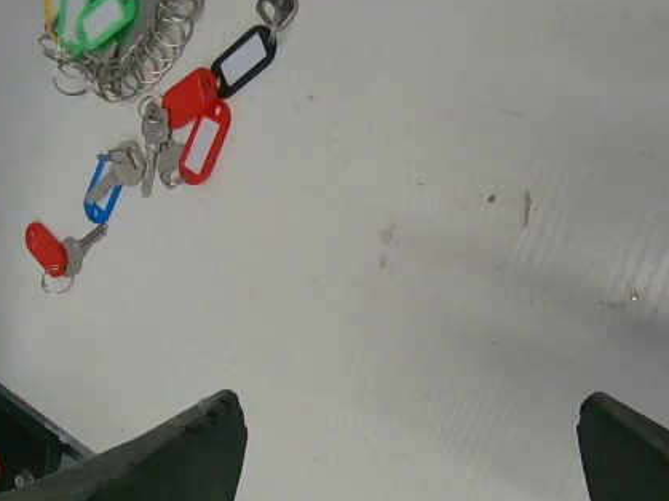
### Someone faces the lens and wants the red-tagged key at x=211, y=130. Starting from the bare silver key at x=75, y=249, which way should they reach, their left or right? Answer in JSON.
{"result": "left"}

### Suppose the image is mirrored top-to-bottom; is the green tag at x=115, y=7 then positioned lower in it than the bare silver key at x=75, y=249? Answer in JSON.
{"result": "yes"}

### If a box is put right beside the red-tagged key at x=211, y=130 on its left-hand side in the picture, is it horizontally closer to the bare silver key at x=75, y=249 than the red-tagged key at x=211, y=130 is? Answer in JSON.
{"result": "yes"}

### Which has less clearance from the photo's top edge, the bare silver key at x=75, y=249 or the red-tagged key at x=211, y=130? Answer in JSON.
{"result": "the red-tagged key"}

